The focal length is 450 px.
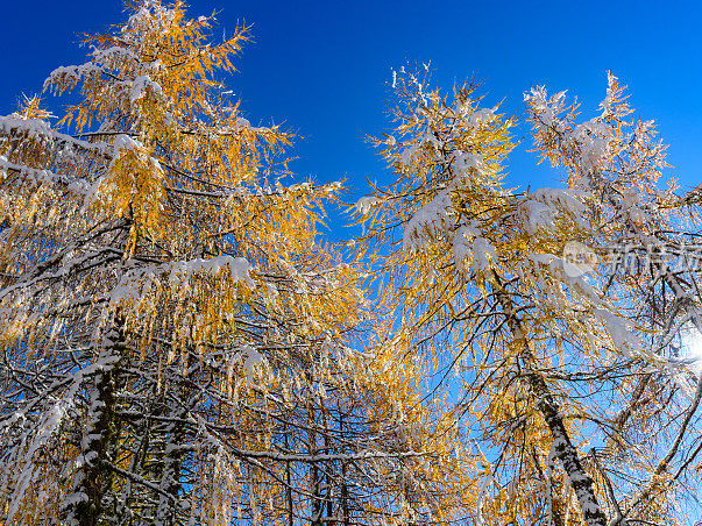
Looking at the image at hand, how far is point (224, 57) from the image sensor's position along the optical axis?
6.49 m

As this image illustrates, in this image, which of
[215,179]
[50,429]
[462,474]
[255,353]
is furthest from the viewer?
[462,474]

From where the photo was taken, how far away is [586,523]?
411 cm

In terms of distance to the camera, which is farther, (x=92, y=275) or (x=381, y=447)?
(x=381, y=447)

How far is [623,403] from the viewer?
562 centimetres

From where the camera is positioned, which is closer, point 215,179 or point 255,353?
point 255,353

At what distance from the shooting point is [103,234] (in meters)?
5.50

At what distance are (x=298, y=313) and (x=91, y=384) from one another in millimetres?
2270

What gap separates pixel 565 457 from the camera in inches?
172

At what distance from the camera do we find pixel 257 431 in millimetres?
4955

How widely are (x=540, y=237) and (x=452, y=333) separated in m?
1.46

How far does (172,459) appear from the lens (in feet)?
19.2

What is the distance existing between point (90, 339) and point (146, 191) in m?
3.00

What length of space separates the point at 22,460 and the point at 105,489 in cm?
135

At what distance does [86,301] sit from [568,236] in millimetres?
5341

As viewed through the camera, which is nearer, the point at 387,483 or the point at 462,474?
the point at 387,483

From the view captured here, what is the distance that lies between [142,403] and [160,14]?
5.53m

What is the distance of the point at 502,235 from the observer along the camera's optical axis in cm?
547

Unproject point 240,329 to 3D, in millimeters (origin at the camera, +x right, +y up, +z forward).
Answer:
(-1620, -980, 6612)

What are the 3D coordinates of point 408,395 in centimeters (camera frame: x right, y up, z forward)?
(118, -272, 928)

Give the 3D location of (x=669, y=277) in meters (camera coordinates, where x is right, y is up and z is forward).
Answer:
(3.95, -0.18, 5.53)

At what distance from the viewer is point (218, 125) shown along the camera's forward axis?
613 cm

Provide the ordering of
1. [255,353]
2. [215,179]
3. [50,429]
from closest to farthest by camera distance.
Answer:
1. [50,429]
2. [255,353]
3. [215,179]
